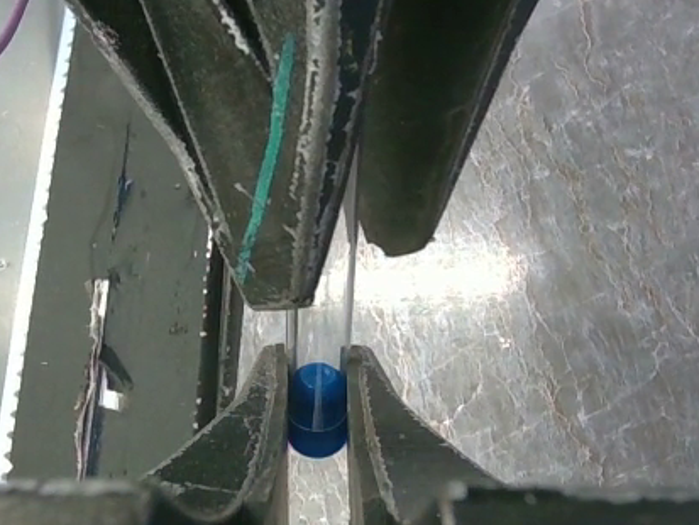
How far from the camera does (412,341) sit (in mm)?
286

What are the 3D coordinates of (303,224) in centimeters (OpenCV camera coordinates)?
(-0.6, -0.5, 9.3)

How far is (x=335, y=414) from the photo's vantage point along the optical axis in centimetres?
13.1

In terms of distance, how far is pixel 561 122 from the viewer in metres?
0.29

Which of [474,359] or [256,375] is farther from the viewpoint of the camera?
[474,359]

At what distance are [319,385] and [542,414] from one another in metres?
0.16

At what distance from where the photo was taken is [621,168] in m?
0.27

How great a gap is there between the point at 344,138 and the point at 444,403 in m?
0.20

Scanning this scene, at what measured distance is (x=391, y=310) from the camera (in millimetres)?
293

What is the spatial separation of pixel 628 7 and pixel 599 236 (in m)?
0.10

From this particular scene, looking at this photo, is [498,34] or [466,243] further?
[466,243]

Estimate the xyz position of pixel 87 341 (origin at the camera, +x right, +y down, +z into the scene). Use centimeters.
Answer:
(-13.9, 4.2, 34.4)

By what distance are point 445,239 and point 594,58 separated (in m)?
0.10

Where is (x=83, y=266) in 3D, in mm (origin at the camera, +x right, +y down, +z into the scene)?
(-146, 2, 360)

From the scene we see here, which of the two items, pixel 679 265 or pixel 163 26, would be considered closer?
pixel 163 26

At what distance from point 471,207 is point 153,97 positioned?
0.21 metres

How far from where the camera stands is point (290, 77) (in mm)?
83

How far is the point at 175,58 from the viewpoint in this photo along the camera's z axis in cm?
9.4

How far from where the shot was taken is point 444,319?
0.930 feet

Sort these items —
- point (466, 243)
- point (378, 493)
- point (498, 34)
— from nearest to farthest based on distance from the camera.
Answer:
point (378, 493) < point (498, 34) < point (466, 243)

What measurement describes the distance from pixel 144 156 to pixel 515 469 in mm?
251

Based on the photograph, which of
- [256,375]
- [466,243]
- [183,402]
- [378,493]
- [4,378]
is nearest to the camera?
[378,493]

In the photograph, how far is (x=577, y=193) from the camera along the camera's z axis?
0.910 feet
